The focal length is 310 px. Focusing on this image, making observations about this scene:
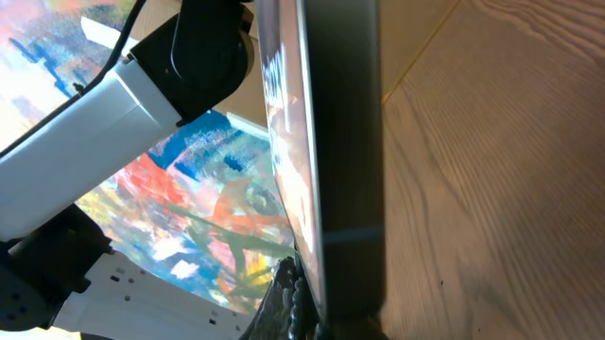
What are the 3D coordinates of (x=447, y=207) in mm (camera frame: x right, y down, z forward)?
(191, 50, 394)

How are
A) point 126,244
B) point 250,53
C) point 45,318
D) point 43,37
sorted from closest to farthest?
point 250,53, point 45,318, point 43,37, point 126,244

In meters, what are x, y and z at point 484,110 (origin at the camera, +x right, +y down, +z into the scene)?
(0.245, -0.077, 0.403)

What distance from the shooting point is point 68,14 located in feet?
2.398

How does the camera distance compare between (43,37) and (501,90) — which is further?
(43,37)

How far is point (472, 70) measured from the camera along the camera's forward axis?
0.464 m

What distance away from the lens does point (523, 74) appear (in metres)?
0.366

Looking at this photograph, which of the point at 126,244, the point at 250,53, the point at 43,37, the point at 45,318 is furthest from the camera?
the point at 126,244

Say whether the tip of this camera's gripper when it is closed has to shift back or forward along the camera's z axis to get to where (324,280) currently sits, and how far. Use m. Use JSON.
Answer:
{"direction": "back", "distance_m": 0.035}

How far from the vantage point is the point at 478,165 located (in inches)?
14.67

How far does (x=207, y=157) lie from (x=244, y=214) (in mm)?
245

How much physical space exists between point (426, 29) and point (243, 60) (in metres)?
0.579

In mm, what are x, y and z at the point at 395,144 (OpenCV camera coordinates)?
(187, -46, 598)

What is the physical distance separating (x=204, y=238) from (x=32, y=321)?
3.000ft

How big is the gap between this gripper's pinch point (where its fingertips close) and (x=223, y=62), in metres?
0.150

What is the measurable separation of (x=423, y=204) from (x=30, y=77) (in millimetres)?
1039

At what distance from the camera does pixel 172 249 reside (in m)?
1.189

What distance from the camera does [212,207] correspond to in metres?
1.039

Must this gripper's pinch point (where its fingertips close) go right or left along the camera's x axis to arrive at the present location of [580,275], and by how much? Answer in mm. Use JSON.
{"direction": "right", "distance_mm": 214}

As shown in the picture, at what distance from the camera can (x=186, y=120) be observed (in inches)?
7.99

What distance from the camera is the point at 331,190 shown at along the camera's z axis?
0.056m

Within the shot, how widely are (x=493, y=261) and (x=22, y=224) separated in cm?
41.3

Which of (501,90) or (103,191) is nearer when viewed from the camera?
(501,90)

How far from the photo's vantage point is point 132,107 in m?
0.195

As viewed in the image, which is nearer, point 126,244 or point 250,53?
point 250,53

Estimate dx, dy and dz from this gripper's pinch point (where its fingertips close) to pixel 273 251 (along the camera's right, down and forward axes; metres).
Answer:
(-0.096, 0.274, 1.047)

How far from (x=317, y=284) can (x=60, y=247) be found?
0.301m
